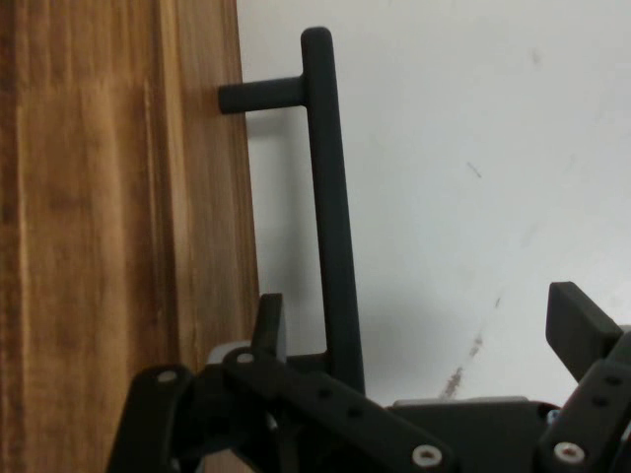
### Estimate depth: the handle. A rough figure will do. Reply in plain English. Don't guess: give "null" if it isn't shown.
The handle appears at a camera distance of 27 cm.

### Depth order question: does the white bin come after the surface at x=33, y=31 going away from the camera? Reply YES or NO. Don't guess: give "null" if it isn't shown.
null

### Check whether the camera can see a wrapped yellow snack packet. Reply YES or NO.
NO

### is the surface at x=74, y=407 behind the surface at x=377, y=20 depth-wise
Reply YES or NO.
NO

